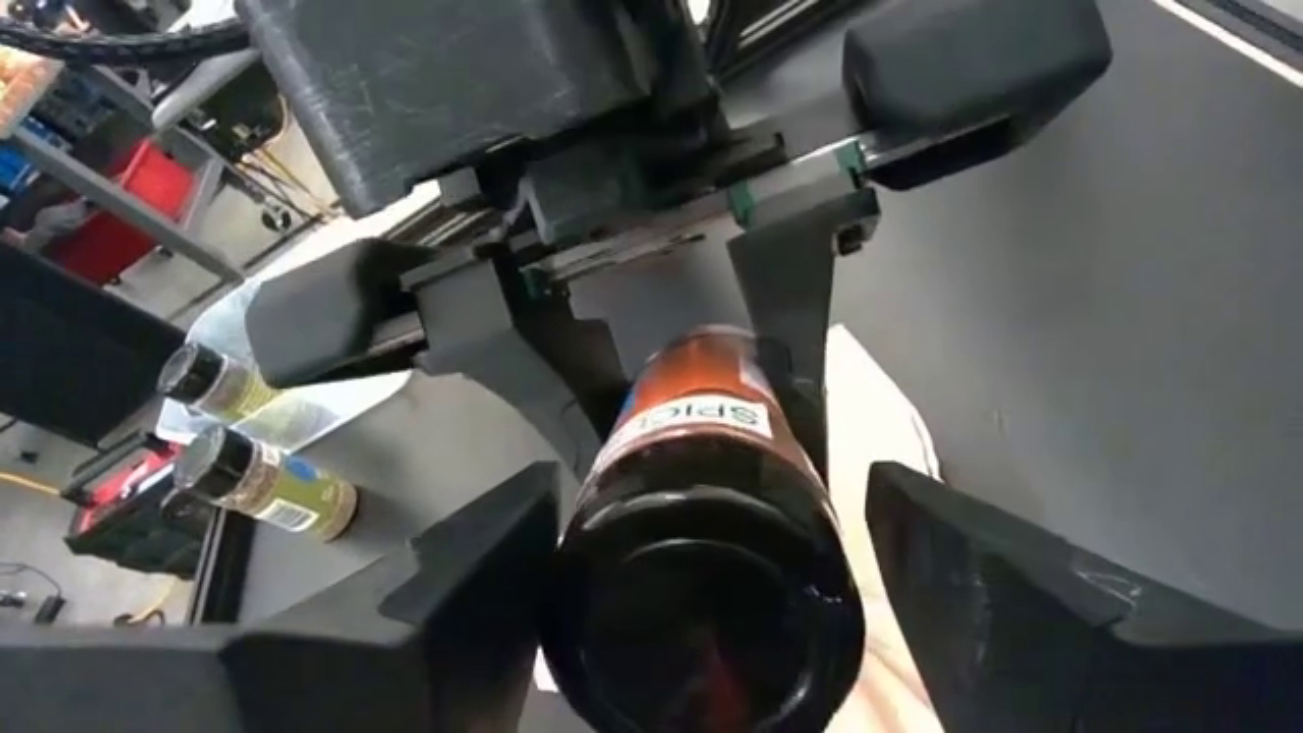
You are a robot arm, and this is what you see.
Operator: Estimate the camera's range to the black lid at x=192, y=369. A rough figure will do.
Robot: 0.47m
Operator: The small spice jar at x=259, y=481 width? A rough figure will do.
Robot: 0.05m
Operator: What's the z-distance of the small spice jar at x=259, y=481 from the camera? A rough figure will do.
Robot: 0.42m
